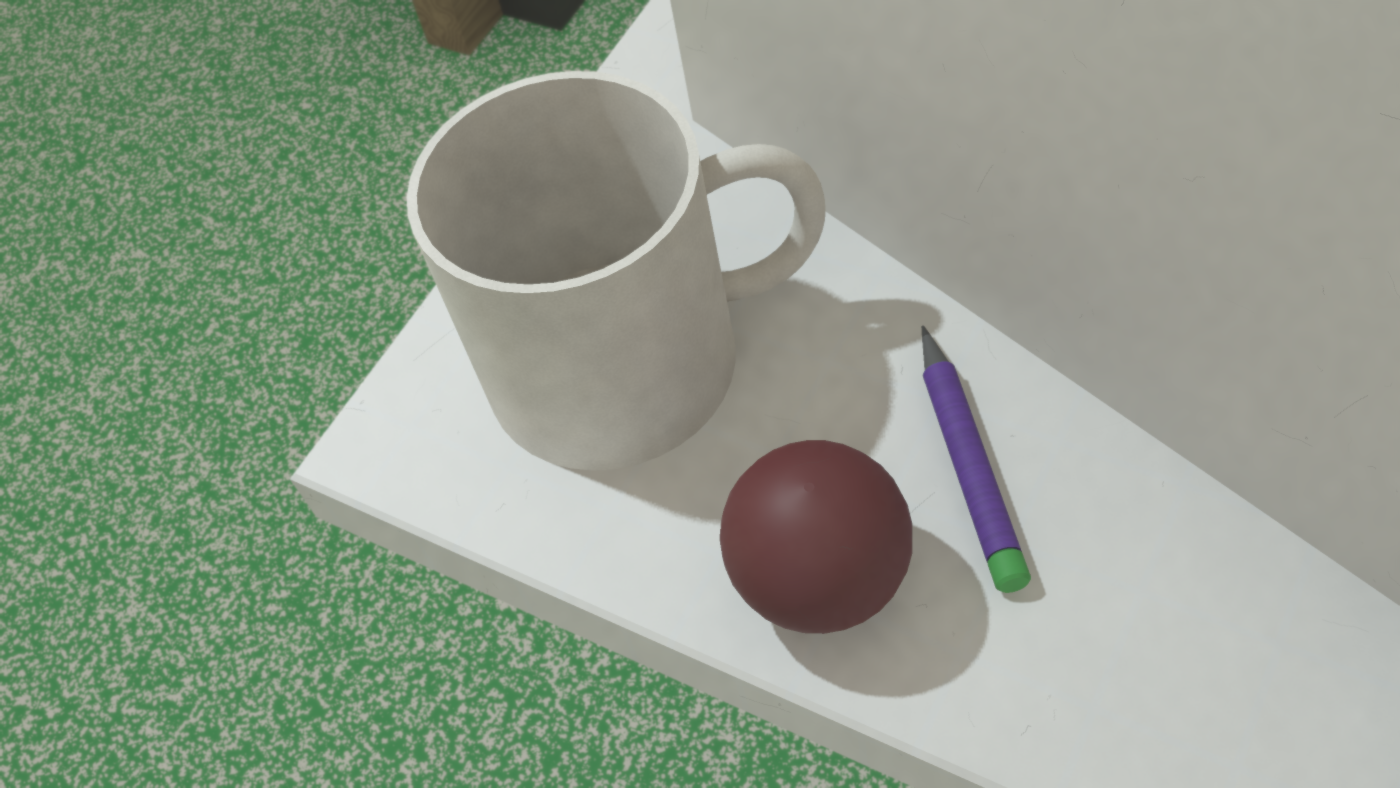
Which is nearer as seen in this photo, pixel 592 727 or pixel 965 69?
pixel 965 69

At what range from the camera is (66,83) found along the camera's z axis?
1.700 m

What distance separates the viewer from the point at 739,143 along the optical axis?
0.544m

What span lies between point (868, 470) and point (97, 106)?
59.17 inches

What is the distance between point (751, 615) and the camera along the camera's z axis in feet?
1.443

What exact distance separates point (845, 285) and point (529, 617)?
2.554ft

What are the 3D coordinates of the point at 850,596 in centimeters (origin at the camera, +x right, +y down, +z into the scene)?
(4.1, 5.5, 39.8)

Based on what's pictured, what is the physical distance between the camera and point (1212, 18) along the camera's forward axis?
32.6 centimetres

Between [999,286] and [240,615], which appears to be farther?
[240,615]

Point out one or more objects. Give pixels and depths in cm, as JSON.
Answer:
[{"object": "pen", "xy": [973, 470], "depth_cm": 44.5}]

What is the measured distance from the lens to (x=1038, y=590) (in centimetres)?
43.2

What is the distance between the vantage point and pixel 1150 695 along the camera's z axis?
41.0 centimetres

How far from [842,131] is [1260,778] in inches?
9.19

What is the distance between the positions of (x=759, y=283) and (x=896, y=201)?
0.053 meters

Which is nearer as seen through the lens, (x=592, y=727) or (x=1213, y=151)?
(x=1213, y=151)

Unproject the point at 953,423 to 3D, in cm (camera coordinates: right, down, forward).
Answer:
(7.9, 0.9, 45.6)

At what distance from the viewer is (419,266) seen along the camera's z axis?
146.5 cm

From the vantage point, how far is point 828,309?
1.644 feet
